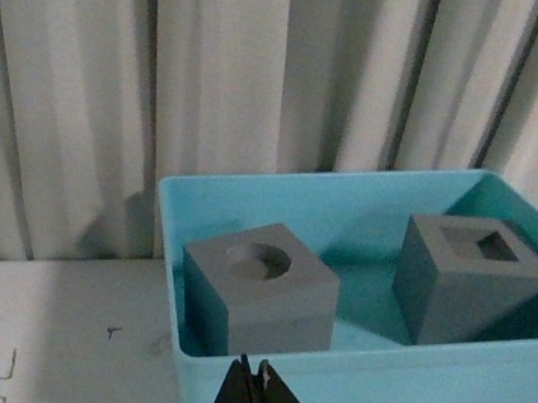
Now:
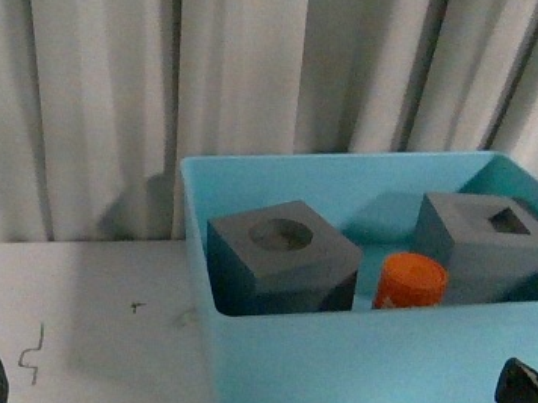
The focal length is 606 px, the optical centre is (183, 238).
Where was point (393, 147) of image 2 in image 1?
[381, 162]
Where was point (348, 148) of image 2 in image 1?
[333, 165]
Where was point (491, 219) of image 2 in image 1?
[479, 244]
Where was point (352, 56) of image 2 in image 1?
[337, 70]
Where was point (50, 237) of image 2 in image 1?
[29, 256]
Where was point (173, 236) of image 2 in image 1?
[154, 255]
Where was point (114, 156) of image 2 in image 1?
[91, 173]
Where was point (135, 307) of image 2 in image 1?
[111, 332]
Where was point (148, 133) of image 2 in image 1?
[126, 150]
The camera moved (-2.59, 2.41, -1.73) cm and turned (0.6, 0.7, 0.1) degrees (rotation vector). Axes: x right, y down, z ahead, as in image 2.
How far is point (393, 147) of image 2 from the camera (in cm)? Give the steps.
Same point in image 1: (381, 162)
Lens distortion: small
Without the rotation = (381, 162) rotated by (-0.6, -0.7, -0.1) degrees = (372, 168)
Disparity in x = 372 - 393 = -21 px
Pixels from centre = 372 - 183 = 189 px
Depth = (focal length * move right - pixels from centre * move ahead) / disparity = (606 * (-2.59) - 189 * (-1.73)) / (-21) = (-1569.54 - (-326.97)) / (-21) = -1242.57 / (-21) = 59.2 cm
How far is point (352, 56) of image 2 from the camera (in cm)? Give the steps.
Same point in image 1: (337, 70)
Lens distortion: small
Without the rotation = (337, 70) rotated by (-0.6, -0.7, -0.1) degrees = (328, 77)
Disparity in x = 328 - 352 = -24 px
Pixels from centre = 328 - 183 = 145 px
Depth = (focal length * move right - pixels from centre * move ahead) / disparity = (606 * (-2.59) - 145 * (-1.73)) / (-24) = (-1569.54 - (-250.85)) / (-24) = -1318.69 / (-24) = 54.9 cm
